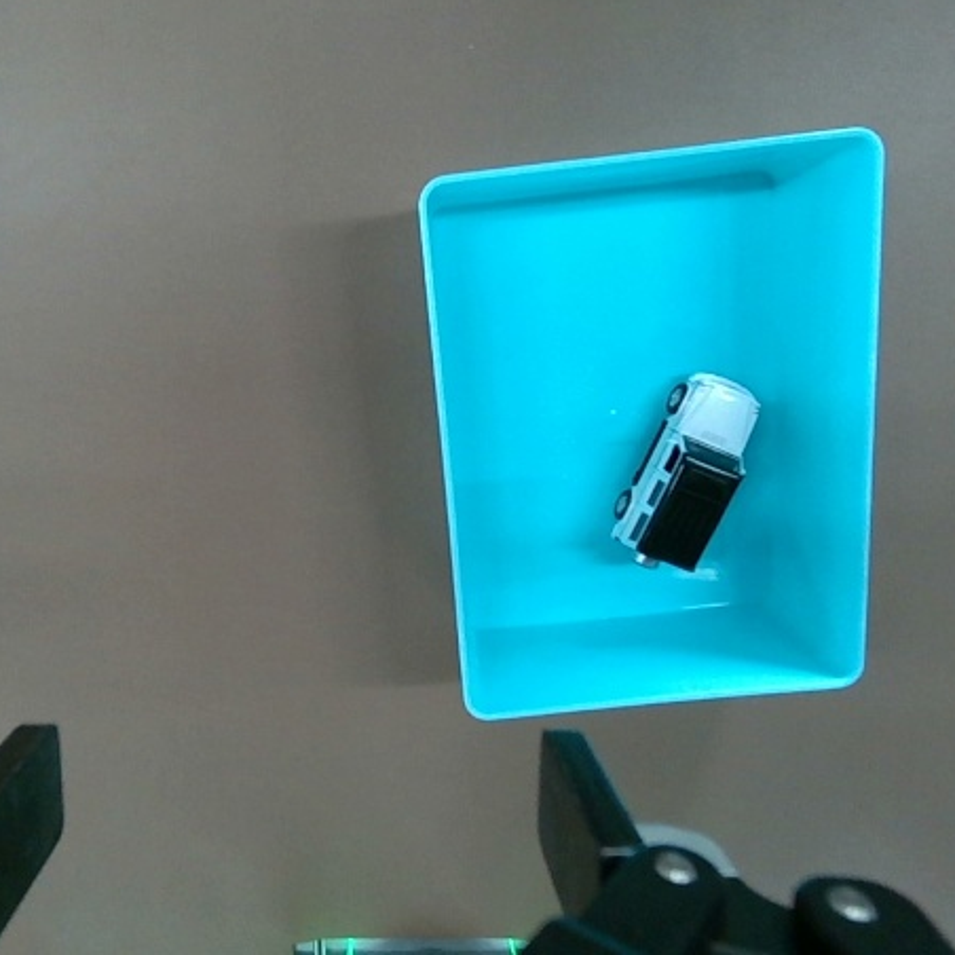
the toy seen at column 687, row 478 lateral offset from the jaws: right by 220 mm
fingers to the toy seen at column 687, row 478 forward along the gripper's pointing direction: 353 mm
